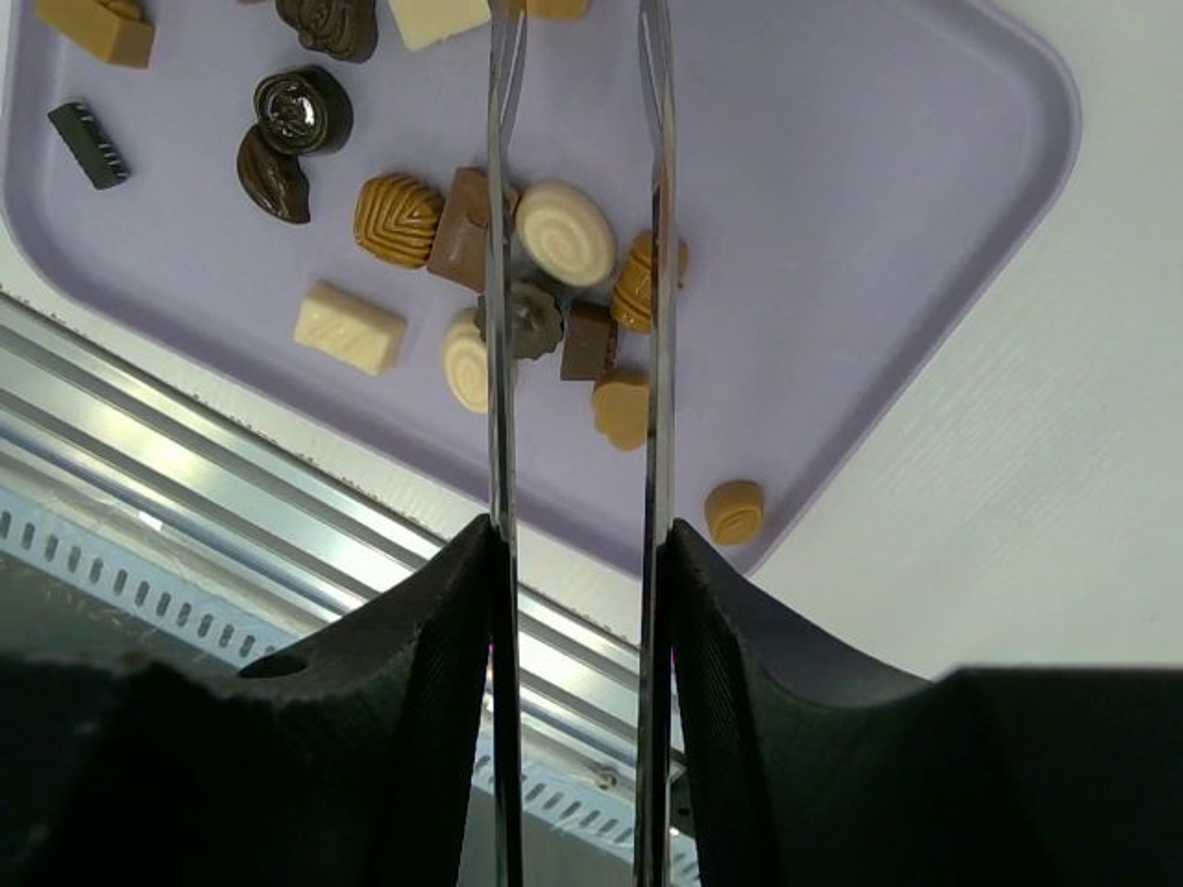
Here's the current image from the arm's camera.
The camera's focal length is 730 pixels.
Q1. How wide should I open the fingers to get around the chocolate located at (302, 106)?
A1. Approximately 1.1 inches.

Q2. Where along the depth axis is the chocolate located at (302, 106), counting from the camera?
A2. Approximately 8.8 inches.

